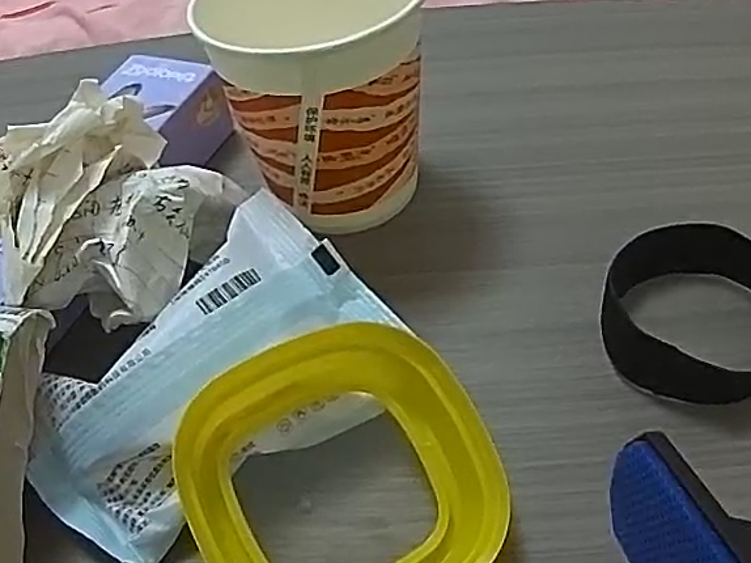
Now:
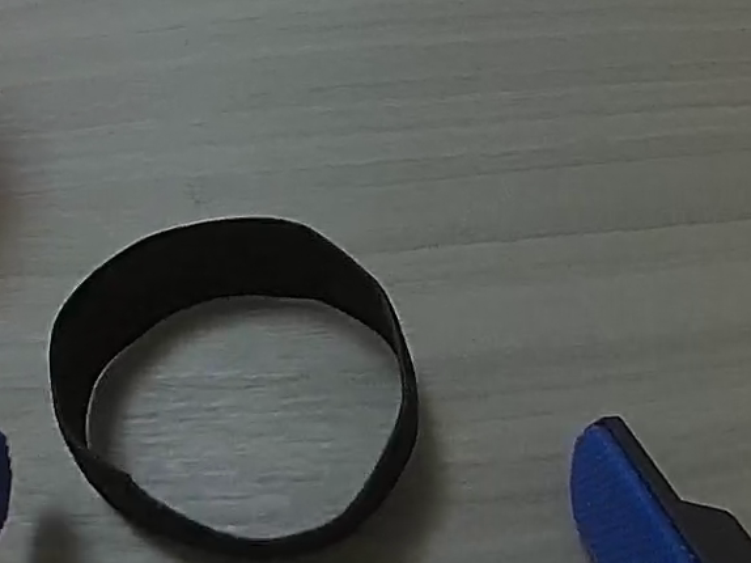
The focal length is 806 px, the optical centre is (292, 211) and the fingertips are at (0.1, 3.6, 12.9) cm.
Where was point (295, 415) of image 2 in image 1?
[723, 333]
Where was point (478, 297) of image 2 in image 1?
out of view
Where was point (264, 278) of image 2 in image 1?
[690, 263]
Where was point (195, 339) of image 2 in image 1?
[653, 298]
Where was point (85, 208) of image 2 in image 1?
[555, 227]
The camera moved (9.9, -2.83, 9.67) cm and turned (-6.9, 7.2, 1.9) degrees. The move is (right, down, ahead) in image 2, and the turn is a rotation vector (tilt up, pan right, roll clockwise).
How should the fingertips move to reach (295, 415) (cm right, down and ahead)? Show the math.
In image 1: (723, 333)
Lens distortion: too large to triangulate
Depth ≈ 13.2 cm
Right of the camera = (x − centre x) × depth ÷ focal length = (295 − 292) × 13.2 ÷ 806 = 0.0 cm
Down from the camera = (y − centre y) × depth ÷ focal length = (415 − 211) × 13.2 ÷ 806 = 3.3 cm
Offset = (right, down, depth) − fingertips = (0.0, 3.3, 13.2) − (0.1, 3.6, 12.9) = (-0.1, -0.3, 0.3) cm
Between the fingers? yes
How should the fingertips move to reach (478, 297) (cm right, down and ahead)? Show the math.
In image 1: out of view, so can't triangulate
Depth ≈ 14.2 cm
Right of the camera = (x − centre x) × depth ÷ focal length = (478 − 292) × 14.2 ÷ 806 = 3.3 cm
Down from the camera = (y − centre y) × depth ÷ focal length = (297 − 211) × 14.2 ÷ 806 = 1.5 cm
Offset = (right, down, depth) − fingertips = (3.3, 1.5, 14.2) − (0.1, 3.6, 12.9) = (3.2, -2.1, 1.3) cm
Between the fingers? no
